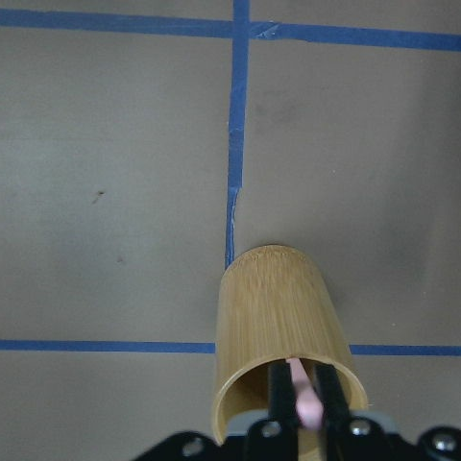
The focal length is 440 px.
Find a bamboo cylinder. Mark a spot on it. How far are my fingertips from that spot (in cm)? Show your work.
Where the fingertips would meet: at (302, 394), depth ≈ 16.0 cm
Bamboo cylinder: at (273, 317), depth ≈ 24.5 cm
Forward = object depth - fingertip depth = 24.5 - 16.0 = 8.5 cm
Right of the fingertips ≈ -1.0 cm
Down from the fingertips ≈ -1.0 cm
Straight-line distance = sqrt(forward^2 + right^2 + down^2) = sqrt(8.5^2 + (-1.0)^2 + (-1.0)^2) = 8.6 cm
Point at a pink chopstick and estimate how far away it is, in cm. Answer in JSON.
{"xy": [303, 401], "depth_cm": 14.0}
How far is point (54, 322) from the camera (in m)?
0.348
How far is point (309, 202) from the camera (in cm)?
32.1
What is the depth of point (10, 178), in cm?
30.3
